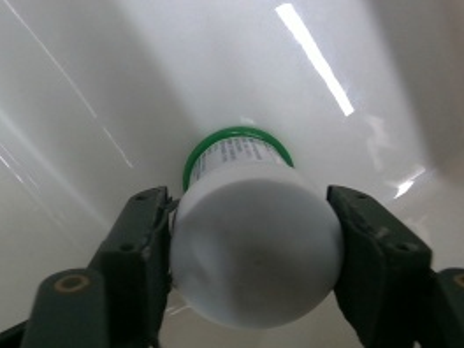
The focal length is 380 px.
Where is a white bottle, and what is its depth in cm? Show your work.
Location: (250, 241)
Endpoints: (173, 227), (340, 227)
Size in pixels = 340 - 173 = 167 px
True size ≈ 3.7 cm
Distance from the camera = focal length * true size / size in pixels = 380 * 3.7 / 167 = 8.4 cm
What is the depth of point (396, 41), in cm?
12.2
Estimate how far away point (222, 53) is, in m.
0.123
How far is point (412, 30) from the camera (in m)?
0.121
